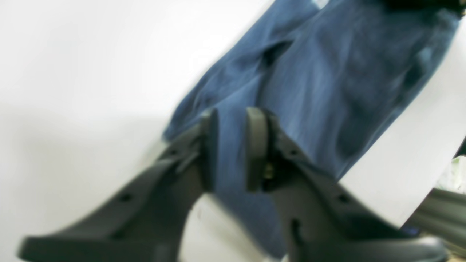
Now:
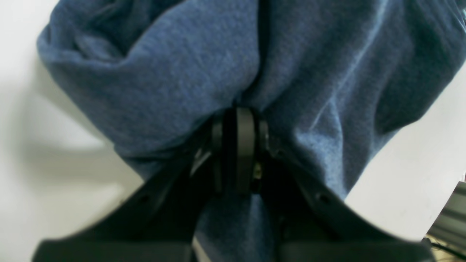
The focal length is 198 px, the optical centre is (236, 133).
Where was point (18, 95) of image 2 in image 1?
[147, 147]
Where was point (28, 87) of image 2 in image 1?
[151, 143]
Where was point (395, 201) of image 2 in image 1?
[364, 200]
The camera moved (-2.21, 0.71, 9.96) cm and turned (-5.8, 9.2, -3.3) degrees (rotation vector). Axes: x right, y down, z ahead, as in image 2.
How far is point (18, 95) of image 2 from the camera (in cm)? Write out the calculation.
In image 1: (147, 147)
Lens distortion: too large to triangulate
Depth: about 9.4 cm
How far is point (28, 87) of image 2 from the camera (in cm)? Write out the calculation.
In image 1: (151, 143)
Lens distortion: too large to triangulate
Depth: about 9.5 cm
